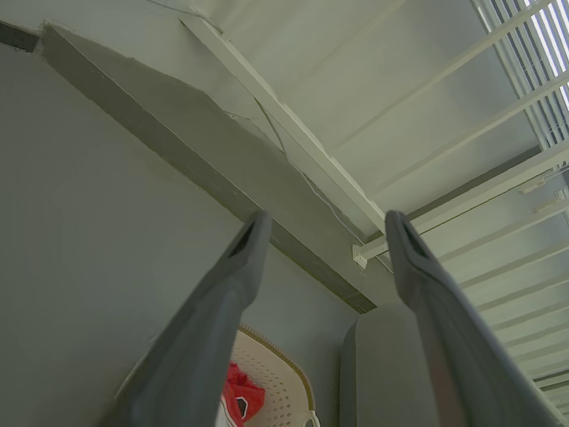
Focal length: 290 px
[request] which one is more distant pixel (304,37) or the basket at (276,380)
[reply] Pixel (304,37) is further.
